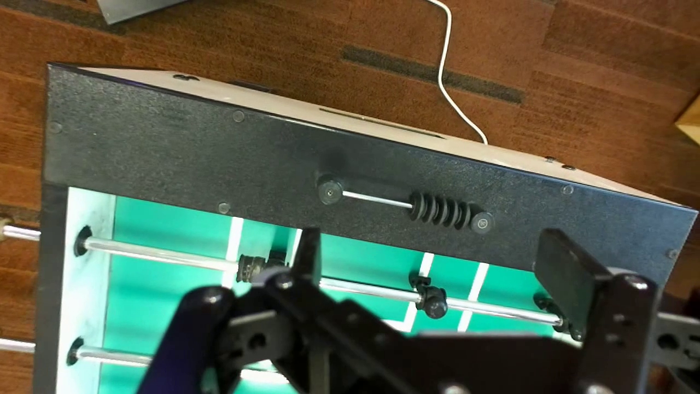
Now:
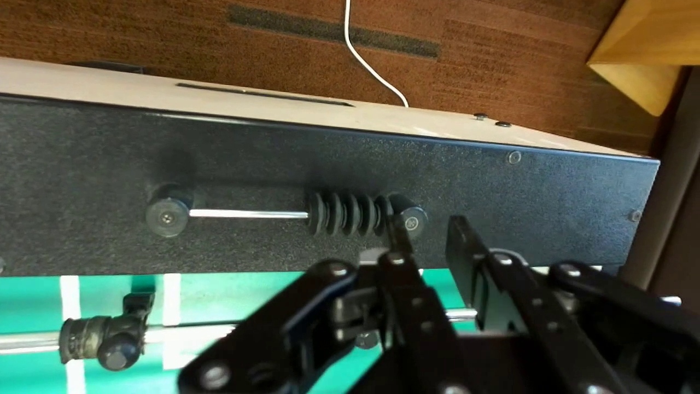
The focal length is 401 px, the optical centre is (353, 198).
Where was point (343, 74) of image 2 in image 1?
[432, 110]
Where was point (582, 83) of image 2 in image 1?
[668, 143]
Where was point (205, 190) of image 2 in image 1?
[349, 181]
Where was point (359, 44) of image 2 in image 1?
[449, 86]
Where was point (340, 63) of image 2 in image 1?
[431, 100]
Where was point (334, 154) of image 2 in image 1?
[434, 168]
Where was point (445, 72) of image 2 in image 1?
[526, 117]
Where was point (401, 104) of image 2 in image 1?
[481, 141]
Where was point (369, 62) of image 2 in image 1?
[457, 102]
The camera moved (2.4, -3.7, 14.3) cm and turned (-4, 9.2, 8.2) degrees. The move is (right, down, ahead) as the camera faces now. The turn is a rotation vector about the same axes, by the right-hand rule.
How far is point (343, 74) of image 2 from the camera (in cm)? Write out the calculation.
Same point in image 1: (432, 110)
Lens distortion: small
Corrected for the turn = (432, 110) rotated by (4, -9.2, -8.2) degrees = (352, 76)
Parallax in x = 352 - 343 = 9 px, too small to triangulate
Depth ≈ 116.9 cm
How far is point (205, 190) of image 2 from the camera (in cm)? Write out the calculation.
Same point in image 1: (349, 181)
Lens distortion: small
Corrected for the turn = (349, 181) rotated by (4, -9.2, -8.2) degrees = (279, 158)
Parallax in x = 279 - 205 = 74 px
Pixels from centre = 279 - 353 = -74 px
Depth = (focal length * move right - pixels from centre * move ahead) / parallax = (401 * 2.4 - (-74) * 14.3) / 74 = (962.4 - (-1058.2)) / 74 = 2020.6 / 74 = 27.3 cm
